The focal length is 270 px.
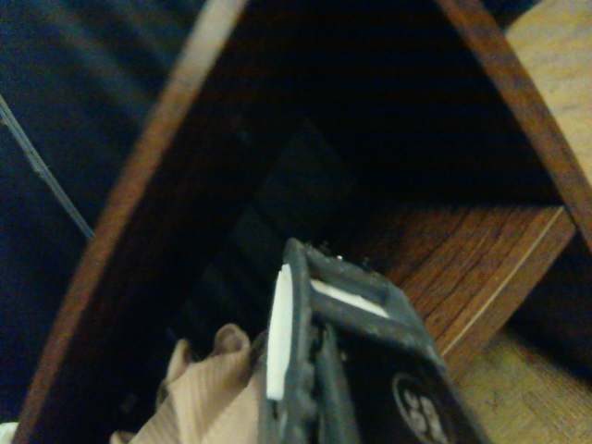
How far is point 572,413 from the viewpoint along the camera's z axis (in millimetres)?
154

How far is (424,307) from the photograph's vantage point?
151 millimetres

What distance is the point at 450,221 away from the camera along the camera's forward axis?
0.582ft

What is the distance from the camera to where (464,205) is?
0.17 m

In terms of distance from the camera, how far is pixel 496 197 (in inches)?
6.13

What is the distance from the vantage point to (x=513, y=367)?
19.3cm
